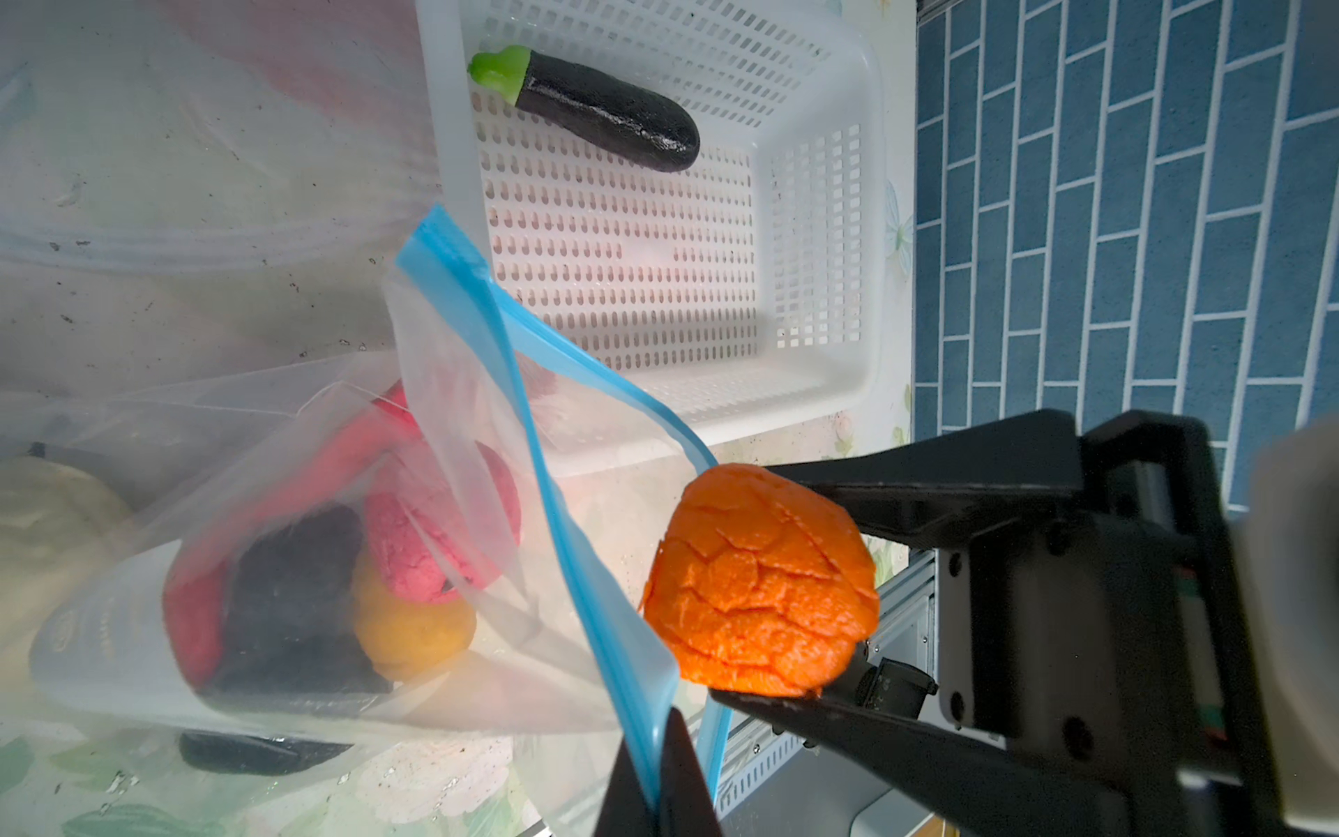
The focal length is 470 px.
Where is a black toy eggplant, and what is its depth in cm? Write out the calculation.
Position in the image: (601, 109)
Endpoints: (484, 52), (698, 153)
Apparent size = sqrt((698 - 484)^2 + (153 - 52)^2) = 237 px
Physical size: about 15.2 cm
Depth = focal length * physical size / apparent size = 470 * 15.2 / 237 = 30.1 cm
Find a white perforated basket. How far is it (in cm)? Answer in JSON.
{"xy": [817, 217], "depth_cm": 41.7}
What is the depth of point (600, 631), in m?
0.086
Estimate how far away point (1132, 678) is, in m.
0.088
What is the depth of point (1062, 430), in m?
0.105
